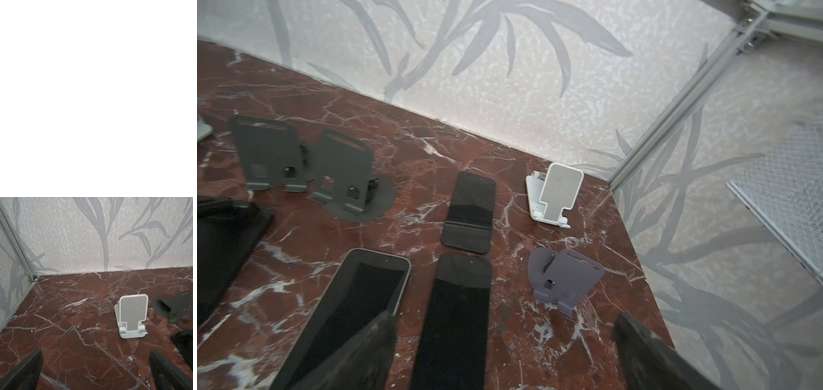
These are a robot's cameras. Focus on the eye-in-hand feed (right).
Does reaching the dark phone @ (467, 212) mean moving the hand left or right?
Left

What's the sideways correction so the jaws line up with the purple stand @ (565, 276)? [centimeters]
Right by 8.2 cm

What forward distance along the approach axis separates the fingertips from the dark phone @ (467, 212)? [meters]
0.241 m

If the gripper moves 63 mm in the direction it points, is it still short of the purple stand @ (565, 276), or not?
Yes

